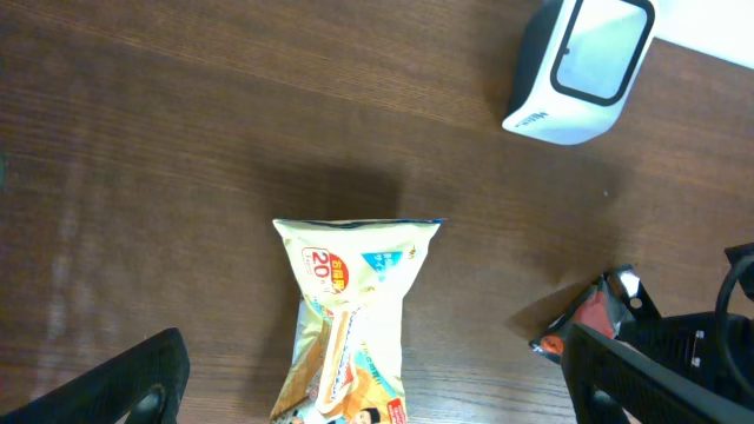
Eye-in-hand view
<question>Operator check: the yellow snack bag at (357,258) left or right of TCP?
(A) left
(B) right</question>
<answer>A</answer>
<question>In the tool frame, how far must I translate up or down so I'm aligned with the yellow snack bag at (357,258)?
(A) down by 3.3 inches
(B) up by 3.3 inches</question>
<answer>A</answer>
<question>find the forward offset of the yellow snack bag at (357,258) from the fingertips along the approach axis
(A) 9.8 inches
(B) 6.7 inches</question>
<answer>B</answer>
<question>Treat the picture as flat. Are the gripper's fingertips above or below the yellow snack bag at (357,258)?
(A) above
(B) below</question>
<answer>B</answer>
